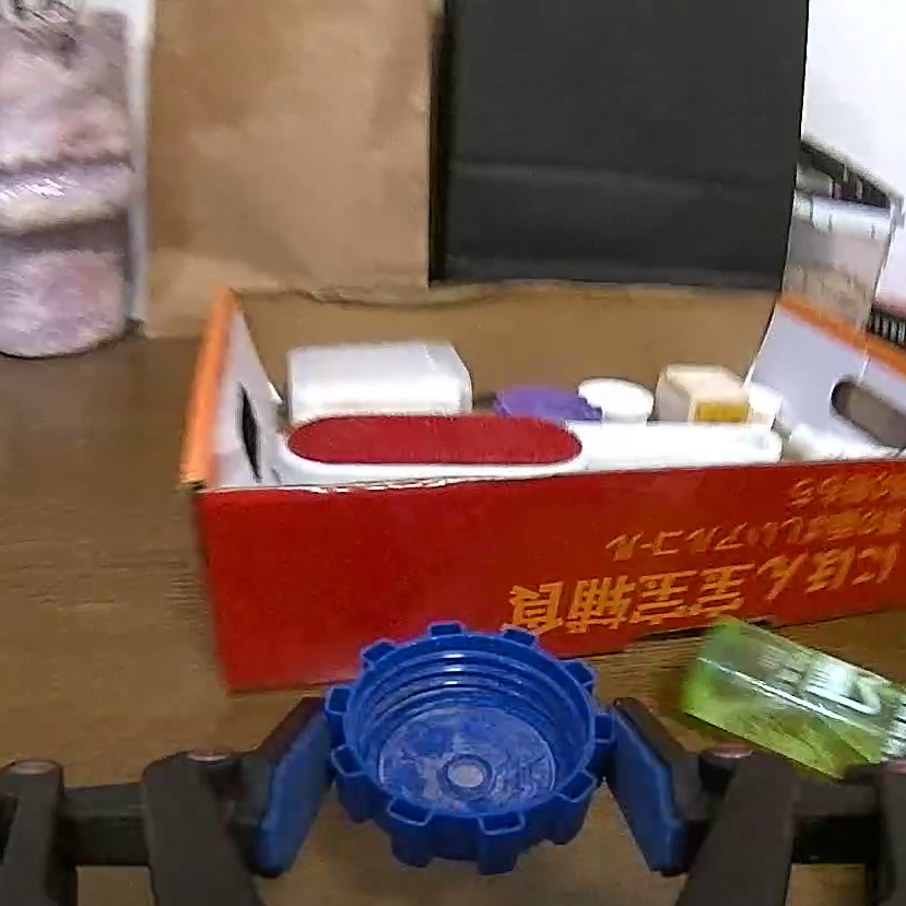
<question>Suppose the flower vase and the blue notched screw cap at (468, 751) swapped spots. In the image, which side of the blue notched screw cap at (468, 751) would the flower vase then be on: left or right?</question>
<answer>right</answer>
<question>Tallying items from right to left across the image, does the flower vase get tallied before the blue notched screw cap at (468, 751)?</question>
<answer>no</answer>
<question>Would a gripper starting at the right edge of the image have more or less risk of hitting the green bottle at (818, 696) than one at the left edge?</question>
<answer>more</answer>
